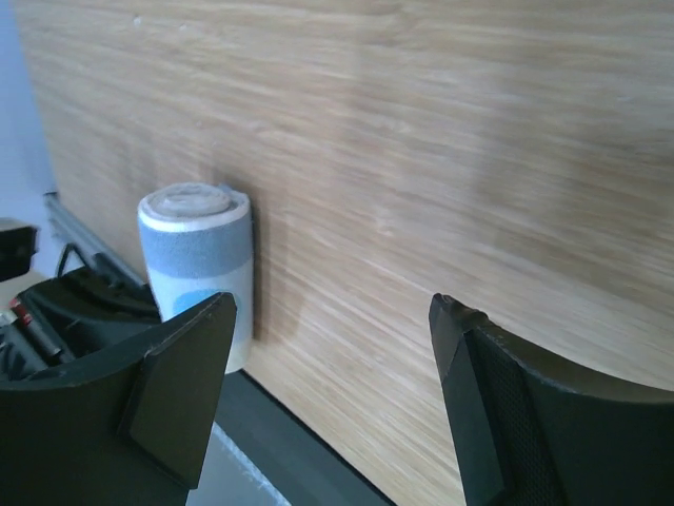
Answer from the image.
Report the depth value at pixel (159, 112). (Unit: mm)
327 mm
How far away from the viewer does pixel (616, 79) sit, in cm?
12.7 cm
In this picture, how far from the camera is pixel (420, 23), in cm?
16.3 cm
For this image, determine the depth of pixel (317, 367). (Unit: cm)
28.8 cm
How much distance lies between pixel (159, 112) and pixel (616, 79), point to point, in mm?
310 mm
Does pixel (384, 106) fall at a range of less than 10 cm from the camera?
Nope
